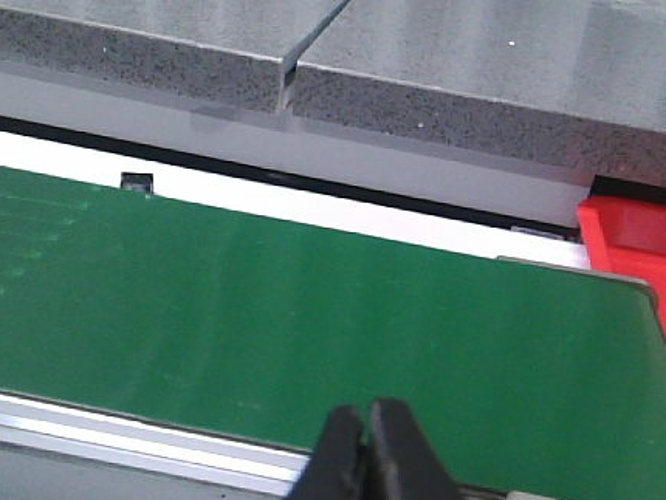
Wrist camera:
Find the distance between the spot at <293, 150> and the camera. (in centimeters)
55.6cm
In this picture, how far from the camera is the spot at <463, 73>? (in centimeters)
54.2cm
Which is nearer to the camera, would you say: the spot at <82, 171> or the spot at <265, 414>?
The spot at <265, 414>
